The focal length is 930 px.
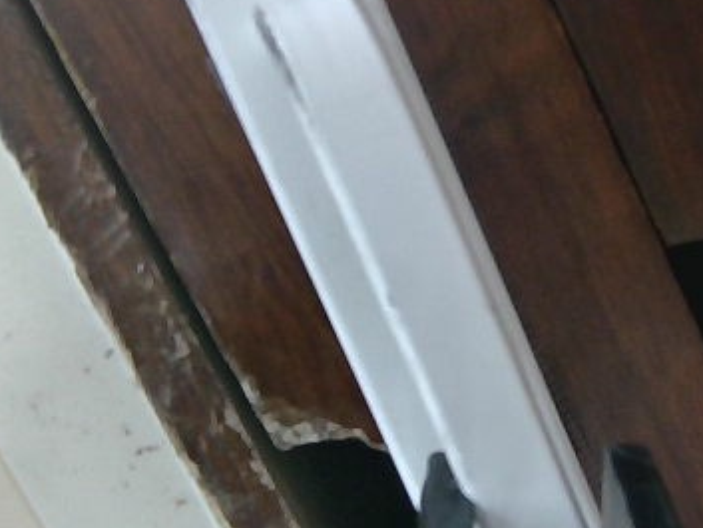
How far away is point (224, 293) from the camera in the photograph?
16.3cm

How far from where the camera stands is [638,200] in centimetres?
16.5

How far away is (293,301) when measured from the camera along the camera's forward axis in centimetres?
16.4

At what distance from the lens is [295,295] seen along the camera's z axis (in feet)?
0.536

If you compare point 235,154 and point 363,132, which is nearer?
point 363,132

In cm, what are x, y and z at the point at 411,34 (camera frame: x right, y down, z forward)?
(1.0, -4.0, 16.1)

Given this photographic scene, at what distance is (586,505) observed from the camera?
0.141 metres

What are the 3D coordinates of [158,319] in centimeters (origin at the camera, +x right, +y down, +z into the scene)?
(-3.2, 0.9, 16.2)

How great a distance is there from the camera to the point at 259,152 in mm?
152

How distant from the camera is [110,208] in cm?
16.0

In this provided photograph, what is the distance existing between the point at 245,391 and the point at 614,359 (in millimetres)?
66

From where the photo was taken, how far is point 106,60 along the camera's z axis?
6.26 inches

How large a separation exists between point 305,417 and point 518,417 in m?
0.045

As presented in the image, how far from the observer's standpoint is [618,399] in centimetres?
16.8

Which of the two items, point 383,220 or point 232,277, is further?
point 232,277

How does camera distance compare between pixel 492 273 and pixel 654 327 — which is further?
pixel 654 327

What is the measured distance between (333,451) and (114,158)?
0.063 metres

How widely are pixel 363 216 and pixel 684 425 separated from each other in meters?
0.080

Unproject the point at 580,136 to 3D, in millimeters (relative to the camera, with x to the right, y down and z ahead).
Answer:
(41, -23, 163)

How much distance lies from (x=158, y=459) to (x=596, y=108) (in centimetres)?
10.0

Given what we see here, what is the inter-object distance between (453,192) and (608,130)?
0.041 metres
